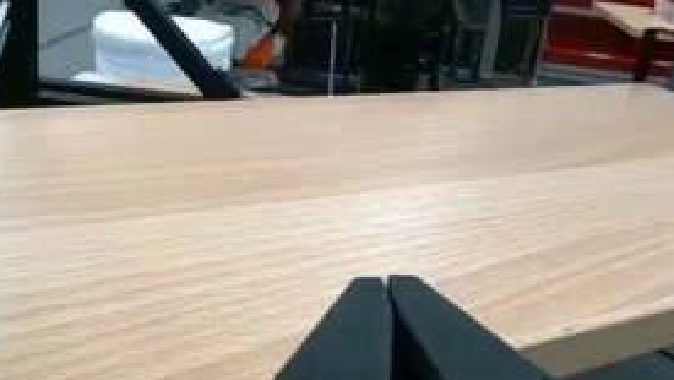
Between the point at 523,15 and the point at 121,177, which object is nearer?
the point at 121,177

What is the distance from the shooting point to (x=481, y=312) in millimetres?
198

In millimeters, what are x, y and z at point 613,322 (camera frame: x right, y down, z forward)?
(68, 33, 200)

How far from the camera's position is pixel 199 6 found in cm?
289.1

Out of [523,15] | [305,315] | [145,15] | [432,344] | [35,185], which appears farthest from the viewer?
[145,15]

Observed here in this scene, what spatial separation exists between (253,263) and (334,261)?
2.3 cm

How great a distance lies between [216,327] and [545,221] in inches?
5.12

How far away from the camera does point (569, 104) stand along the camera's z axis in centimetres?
42.1

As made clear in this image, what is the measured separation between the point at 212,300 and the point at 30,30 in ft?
2.100

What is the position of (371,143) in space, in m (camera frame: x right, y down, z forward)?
(0.014, -0.019, 0.322)

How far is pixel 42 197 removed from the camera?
9.33 inches

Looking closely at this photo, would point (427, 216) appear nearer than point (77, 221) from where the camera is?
No

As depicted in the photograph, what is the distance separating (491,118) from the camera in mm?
382

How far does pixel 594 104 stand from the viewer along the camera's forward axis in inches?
16.78

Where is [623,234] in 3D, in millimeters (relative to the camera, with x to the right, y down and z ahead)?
(94, 14, 266)

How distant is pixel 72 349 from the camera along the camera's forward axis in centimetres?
16.6

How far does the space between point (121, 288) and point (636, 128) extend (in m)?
0.280

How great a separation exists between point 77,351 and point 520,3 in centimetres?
49.6

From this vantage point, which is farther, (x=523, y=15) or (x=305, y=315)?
(x=523, y=15)

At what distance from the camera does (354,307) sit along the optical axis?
0.310ft

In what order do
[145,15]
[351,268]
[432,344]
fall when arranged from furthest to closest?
1. [145,15]
2. [351,268]
3. [432,344]

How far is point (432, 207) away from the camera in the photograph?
0.266m

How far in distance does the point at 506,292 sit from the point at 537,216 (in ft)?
0.207
